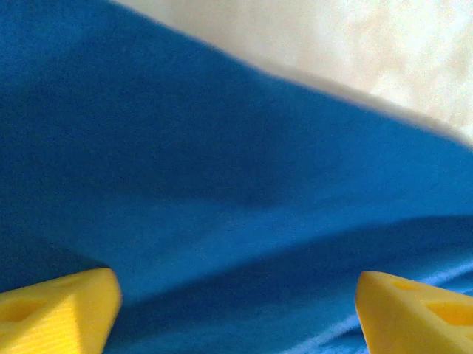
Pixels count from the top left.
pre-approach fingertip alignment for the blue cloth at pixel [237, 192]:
0.1cm right; 2.2cm up
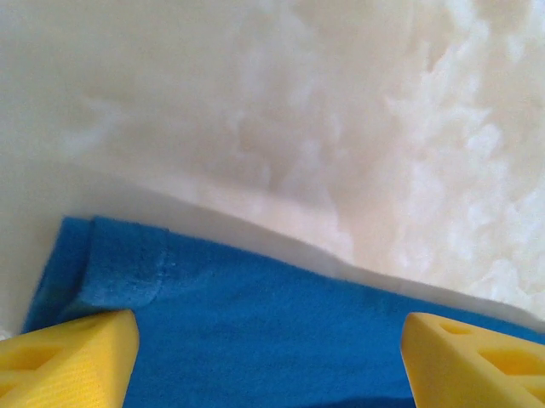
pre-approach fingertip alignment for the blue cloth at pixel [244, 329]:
0.9cm left; 1.8cm down
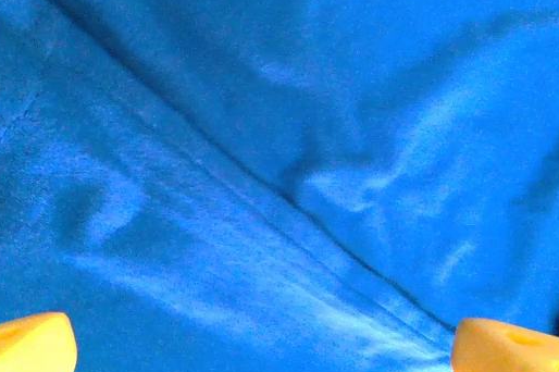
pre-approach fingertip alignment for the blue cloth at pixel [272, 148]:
0.3cm right; 1.5cm up
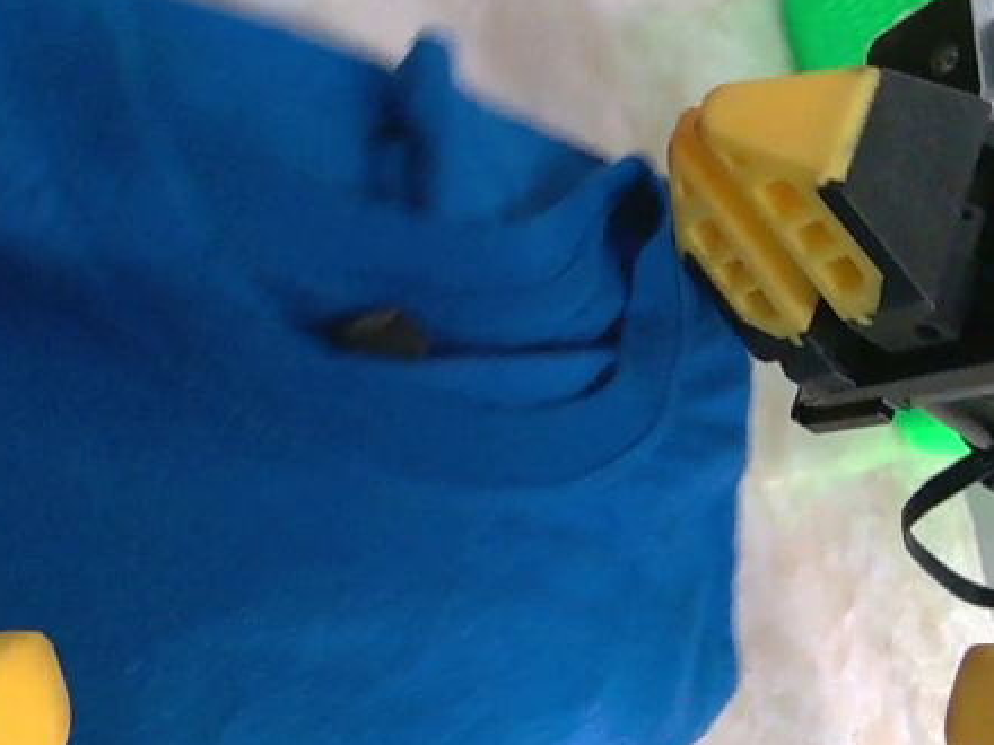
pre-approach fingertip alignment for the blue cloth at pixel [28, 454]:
6.3cm left; 0.9cm up
